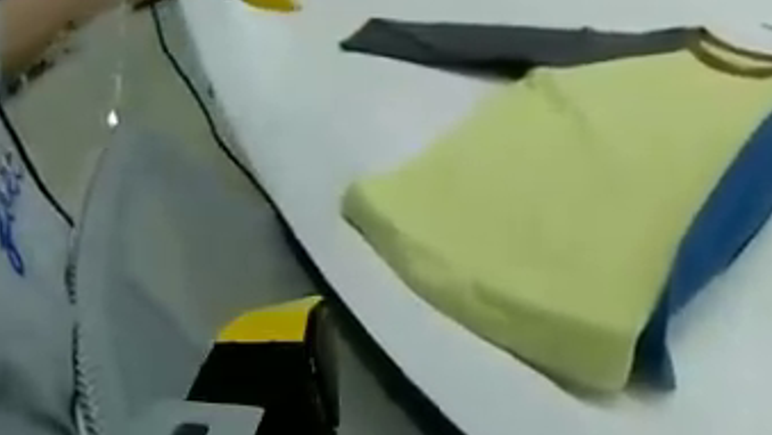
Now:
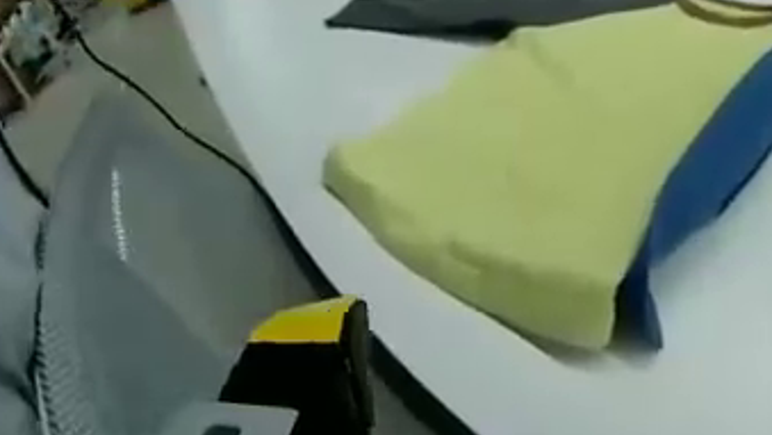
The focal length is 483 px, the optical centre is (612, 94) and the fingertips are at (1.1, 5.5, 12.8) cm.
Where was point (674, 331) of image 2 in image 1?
[688, 374]
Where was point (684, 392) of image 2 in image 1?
[700, 431]
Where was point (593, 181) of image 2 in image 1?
[612, 228]
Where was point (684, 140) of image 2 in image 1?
[700, 191]
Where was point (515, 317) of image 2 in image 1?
[541, 359]
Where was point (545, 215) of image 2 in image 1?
[567, 261]
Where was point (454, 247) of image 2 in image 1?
[479, 290]
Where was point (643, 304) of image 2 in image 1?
[660, 349]
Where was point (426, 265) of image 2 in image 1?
[452, 306]
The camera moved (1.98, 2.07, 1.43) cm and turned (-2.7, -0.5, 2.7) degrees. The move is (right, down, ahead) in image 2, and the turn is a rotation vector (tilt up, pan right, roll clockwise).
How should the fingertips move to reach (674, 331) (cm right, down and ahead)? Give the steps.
In image 1: (688, 374)
Lens distortion: too large to triangulate
Depth by eye ≈ 22.9 cm
Right of the camera ≈ 3.3 cm
Down from the camera ≈ 12.4 cm
Offset = (right, down, depth) - fingertips = (3.3, 12.4, 22.9) - (1.1, 5.5, 12.8) = (2.2, 6.9, 10.1) cm
Between the fingers? no
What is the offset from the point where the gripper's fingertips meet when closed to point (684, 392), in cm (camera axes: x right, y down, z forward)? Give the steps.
In image 1: (700, 431)
Lens distortion: too large to triangulate
Depth by eye ≈ 19.9 cm
Right of the camera ≈ 3.5 cm
Down from the camera ≈ 14.4 cm
Offset = (right, down, depth) - fingertips = (3.5, 14.4, 19.9) - (1.1, 5.5, 12.8) = (2.4, 8.9, 7.1) cm
Between the fingers? no
